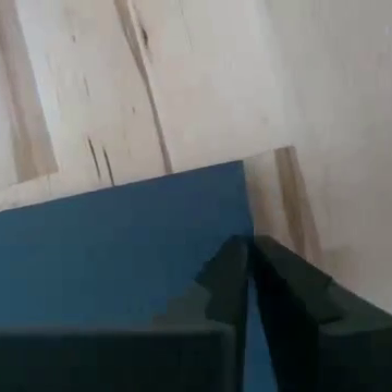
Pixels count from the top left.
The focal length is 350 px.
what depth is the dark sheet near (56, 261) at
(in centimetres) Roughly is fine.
About 14 cm from the camera.
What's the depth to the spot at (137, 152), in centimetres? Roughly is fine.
I'd estimate 13 cm.
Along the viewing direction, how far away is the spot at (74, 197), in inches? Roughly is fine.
It's roughly 5 in from the lens.
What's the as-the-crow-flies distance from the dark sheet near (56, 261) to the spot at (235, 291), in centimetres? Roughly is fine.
I'd say 9 cm.
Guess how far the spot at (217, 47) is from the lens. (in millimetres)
That's 124 mm.
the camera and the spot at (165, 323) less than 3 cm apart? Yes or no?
No
